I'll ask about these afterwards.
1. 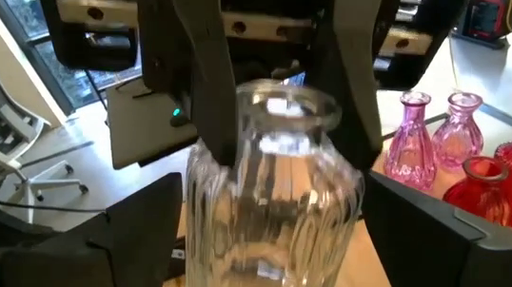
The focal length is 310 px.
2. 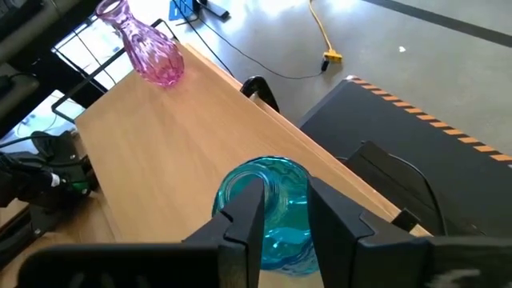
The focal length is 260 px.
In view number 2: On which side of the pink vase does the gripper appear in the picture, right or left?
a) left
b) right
b)
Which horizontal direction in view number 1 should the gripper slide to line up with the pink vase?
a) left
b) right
b)
